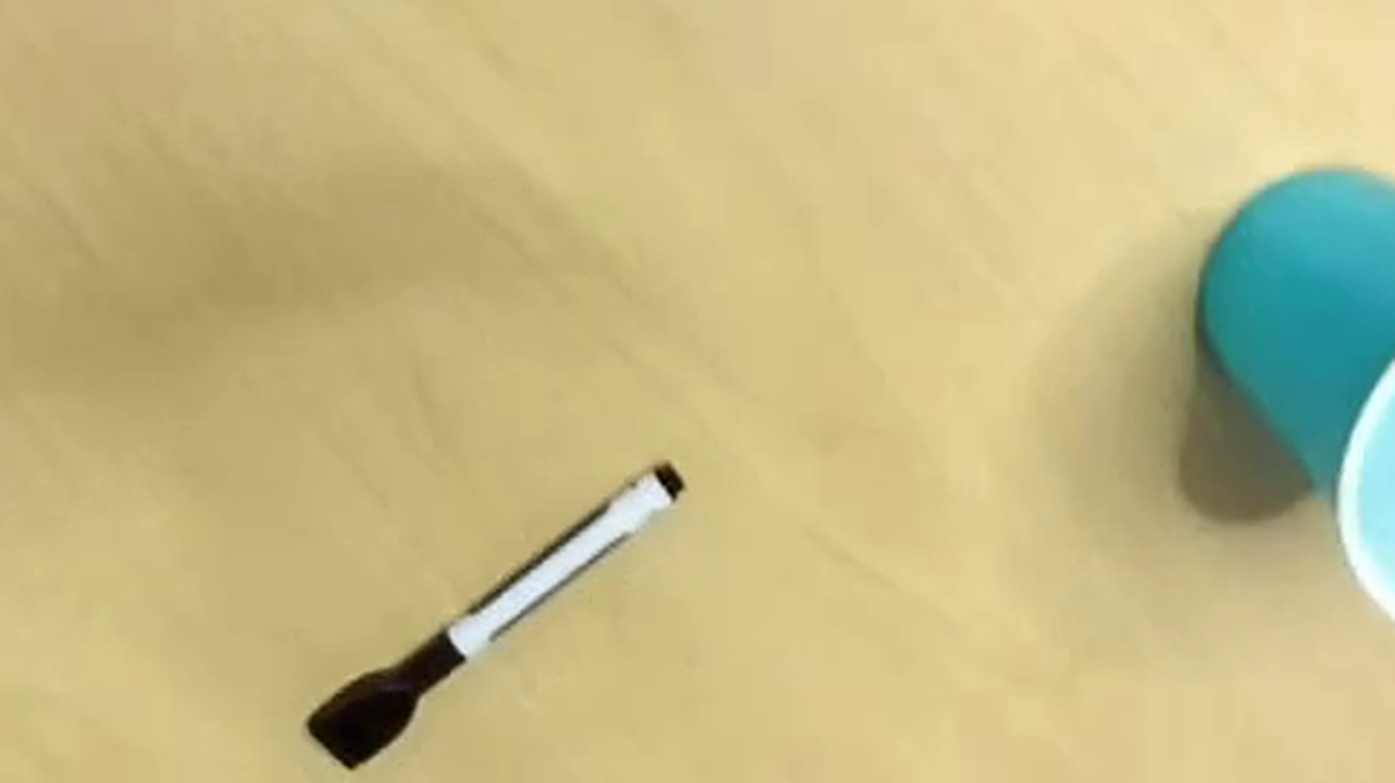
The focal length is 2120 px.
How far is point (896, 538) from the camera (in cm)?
60.0
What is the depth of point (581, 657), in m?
0.600
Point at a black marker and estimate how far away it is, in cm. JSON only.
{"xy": [550, 573], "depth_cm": 56.9}
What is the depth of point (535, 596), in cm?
57.3
